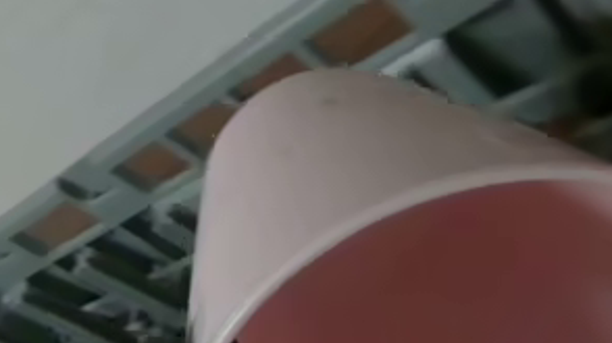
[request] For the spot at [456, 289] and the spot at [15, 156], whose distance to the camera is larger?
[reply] spot at [15, 156]
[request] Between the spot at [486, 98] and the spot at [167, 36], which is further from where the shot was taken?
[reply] spot at [167, 36]
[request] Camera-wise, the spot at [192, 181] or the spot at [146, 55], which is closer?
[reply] spot at [192, 181]
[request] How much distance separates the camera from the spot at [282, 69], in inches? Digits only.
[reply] 11
